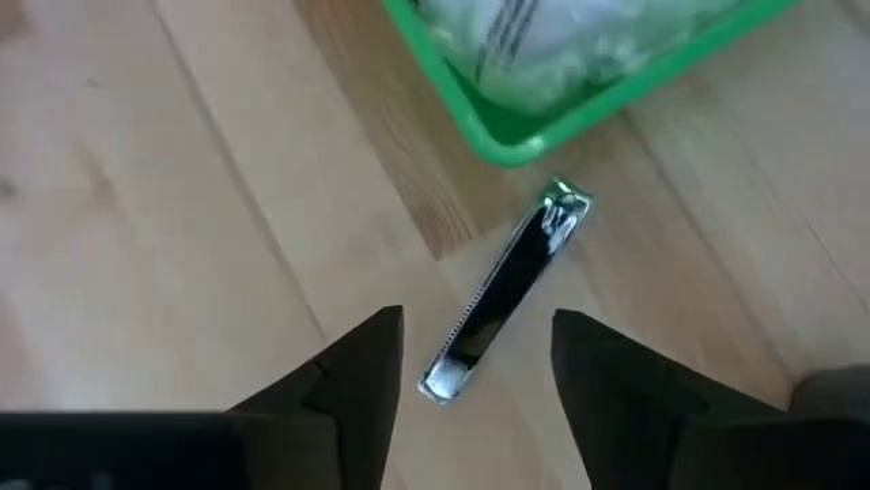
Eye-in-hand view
Which lateral direction should the end effector move to get clear of the green tray seen at x=545, y=129?
left
Should the gripper go down or up in the frame to widen its gap from the green tray seen at x=545, y=129?
down
quick one: in the image, would the green tray seen at x=545, y=129 go down or up to get to the slim shiny metal clipper?
down
Which way does the slim shiny metal clipper need to move relative to the camera to reach the green tray seen at x=545, y=129, farther or closer?
closer
Which lateral direction increases the gripper's distance from the slim shiny metal clipper?
left
